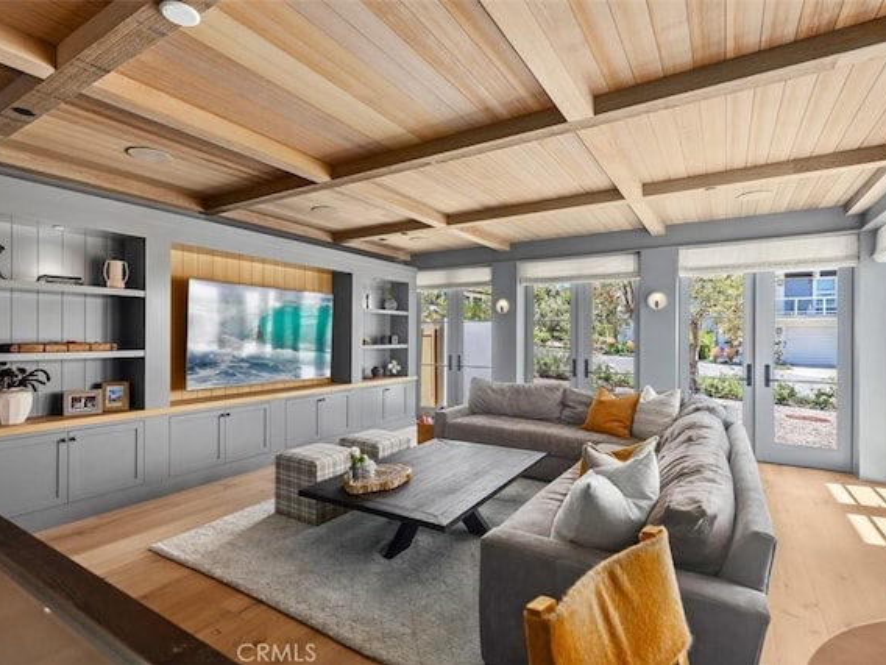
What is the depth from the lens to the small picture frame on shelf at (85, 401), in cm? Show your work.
Edge pixels: (62, 403), (103, 401)
True size across the view ~ 31.3 cm
Apparent size = sqrt((103 - 62)**2 + (403 - 401)**2) = 41 px
Focal length ~ 470 px
Depth = focal length * true size / apparent size = 470 * 31.3 / 41 = 358.8 cm
